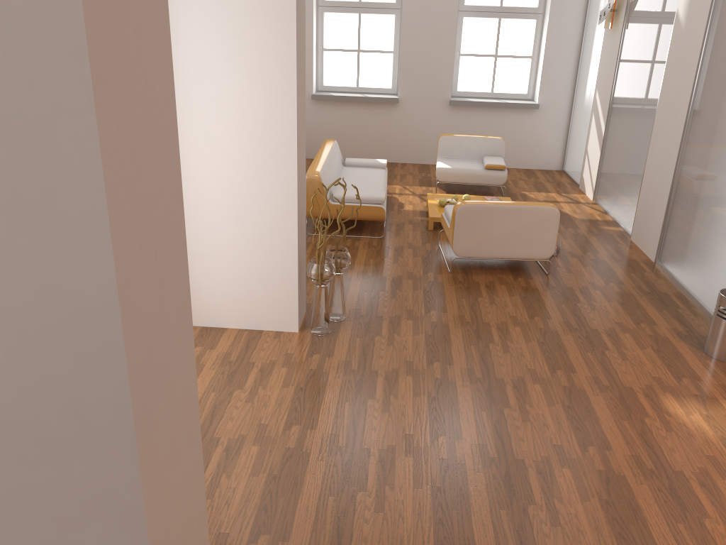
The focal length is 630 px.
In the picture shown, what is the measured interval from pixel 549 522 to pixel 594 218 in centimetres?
526

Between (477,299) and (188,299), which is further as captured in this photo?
(477,299)

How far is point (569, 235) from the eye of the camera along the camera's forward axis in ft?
22.3

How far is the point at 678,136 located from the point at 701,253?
3.91 feet

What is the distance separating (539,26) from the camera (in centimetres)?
939

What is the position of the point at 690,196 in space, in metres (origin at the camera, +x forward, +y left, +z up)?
(5.44, -2.83, 0.65)

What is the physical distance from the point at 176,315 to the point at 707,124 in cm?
491

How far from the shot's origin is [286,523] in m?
2.80

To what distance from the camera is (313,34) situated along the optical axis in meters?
9.36

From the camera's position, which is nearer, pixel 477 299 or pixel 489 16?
pixel 477 299

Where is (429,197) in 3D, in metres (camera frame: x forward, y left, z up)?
(7.47, -0.80, 0.89)

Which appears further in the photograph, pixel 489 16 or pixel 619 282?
pixel 489 16

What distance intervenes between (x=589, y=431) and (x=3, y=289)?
3024 millimetres

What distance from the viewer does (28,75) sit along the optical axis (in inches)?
53.9

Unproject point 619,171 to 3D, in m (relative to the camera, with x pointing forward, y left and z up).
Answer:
(7.27, -2.96, 1.17)

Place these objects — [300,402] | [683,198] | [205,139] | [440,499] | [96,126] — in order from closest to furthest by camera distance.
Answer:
[96,126] < [440,499] < [300,402] < [205,139] < [683,198]

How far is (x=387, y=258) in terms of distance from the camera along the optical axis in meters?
5.95

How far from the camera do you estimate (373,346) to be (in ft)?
14.2

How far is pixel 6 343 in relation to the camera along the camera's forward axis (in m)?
1.63

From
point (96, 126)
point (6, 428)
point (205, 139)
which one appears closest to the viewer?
point (96, 126)

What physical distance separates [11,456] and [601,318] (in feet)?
13.8

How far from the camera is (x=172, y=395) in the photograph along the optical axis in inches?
77.9

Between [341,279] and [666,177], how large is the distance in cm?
341
